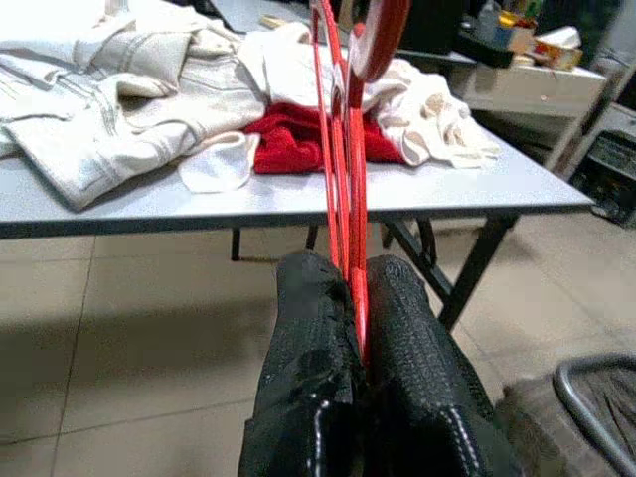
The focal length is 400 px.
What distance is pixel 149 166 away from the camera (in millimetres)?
317

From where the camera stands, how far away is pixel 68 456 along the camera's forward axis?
78.5 centimetres

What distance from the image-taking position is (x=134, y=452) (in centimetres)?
80.1

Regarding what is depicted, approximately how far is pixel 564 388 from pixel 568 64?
1085 mm

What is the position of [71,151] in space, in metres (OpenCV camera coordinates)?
(-0.179, -0.060, 0.290)

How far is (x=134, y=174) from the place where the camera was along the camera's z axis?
0.311m

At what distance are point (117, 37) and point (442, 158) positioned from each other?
0.373m

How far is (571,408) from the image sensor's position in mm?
560

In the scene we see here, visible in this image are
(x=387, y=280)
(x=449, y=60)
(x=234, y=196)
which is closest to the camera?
(x=387, y=280)

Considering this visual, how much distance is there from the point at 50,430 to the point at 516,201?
3.100 ft

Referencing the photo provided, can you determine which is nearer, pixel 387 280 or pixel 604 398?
pixel 387 280

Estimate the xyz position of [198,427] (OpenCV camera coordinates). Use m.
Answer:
(-0.254, 0.404, 0.846)

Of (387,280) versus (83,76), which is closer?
(387,280)

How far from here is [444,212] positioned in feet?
1.317

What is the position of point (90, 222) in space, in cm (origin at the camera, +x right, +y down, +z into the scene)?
(-16.1, -0.9, 28.4)

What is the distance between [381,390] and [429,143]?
44.7 centimetres

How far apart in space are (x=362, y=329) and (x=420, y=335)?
11mm

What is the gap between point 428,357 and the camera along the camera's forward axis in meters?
0.061

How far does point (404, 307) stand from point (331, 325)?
1.5 centimetres

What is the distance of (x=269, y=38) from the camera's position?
1.384ft

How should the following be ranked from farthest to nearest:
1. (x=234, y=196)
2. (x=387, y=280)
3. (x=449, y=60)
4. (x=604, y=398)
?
(x=449, y=60) → (x=604, y=398) → (x=234, y=196) → (x=387, y=280)

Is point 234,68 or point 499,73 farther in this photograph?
point 499,73

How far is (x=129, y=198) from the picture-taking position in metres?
0.308
